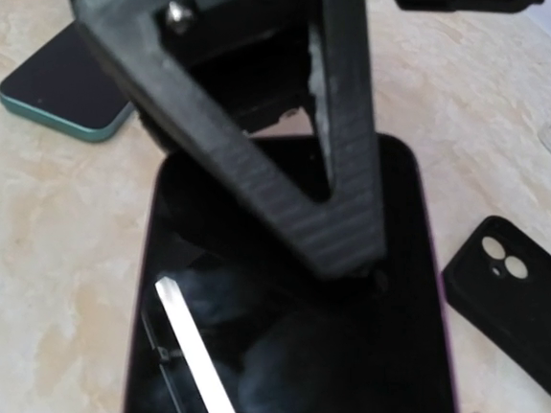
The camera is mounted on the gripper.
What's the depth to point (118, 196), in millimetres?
231
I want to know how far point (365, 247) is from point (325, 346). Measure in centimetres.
2.4
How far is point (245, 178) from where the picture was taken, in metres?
0.096
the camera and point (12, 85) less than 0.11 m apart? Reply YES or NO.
NO
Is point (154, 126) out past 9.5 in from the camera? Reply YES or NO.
NO
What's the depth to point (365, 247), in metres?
0.098
